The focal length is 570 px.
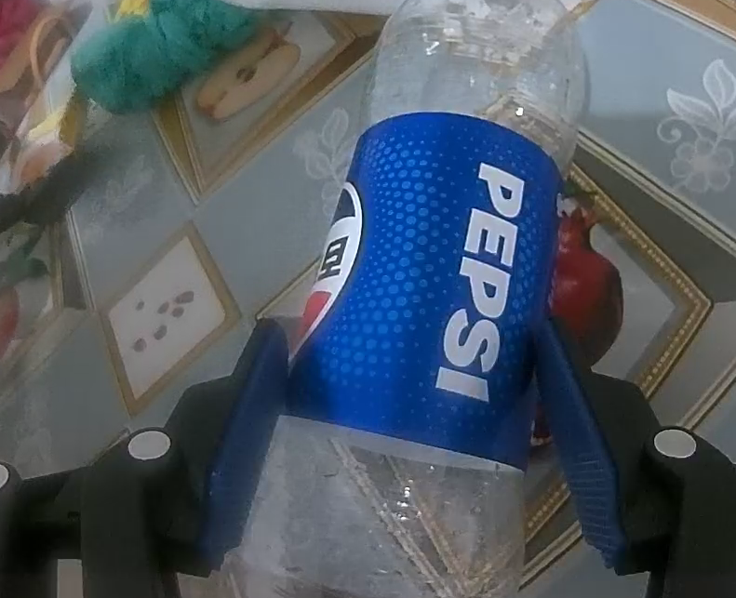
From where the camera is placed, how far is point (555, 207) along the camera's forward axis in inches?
5.20

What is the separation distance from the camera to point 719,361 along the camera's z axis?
0.14 metres

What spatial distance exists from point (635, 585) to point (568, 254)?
10.4 cm

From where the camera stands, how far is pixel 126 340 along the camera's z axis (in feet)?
0.81

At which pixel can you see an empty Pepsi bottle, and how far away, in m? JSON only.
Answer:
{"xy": [449, 264], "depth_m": 0.116}

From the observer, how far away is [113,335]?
0.25 meters

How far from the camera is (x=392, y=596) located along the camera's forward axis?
0.333ft

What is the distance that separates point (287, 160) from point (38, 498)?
199 millimetres

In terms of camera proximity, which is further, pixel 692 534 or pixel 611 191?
pixel 611 191

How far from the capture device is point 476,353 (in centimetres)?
11.2

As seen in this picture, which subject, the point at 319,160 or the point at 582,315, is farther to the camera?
the point at 319,160

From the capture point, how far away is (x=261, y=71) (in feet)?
0.96

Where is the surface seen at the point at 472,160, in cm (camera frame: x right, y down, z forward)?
(2.3, -3.0, 12.2)

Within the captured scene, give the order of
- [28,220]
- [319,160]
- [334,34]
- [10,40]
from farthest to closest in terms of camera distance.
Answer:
[10,40] > [28,220] > [334,34] > [319,160]

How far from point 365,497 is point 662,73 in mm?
181

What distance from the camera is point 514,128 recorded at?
12.8 centimetres

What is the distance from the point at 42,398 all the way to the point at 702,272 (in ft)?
0.96

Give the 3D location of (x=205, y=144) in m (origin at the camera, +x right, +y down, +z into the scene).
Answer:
(-0.086, -0.078, 0.285)
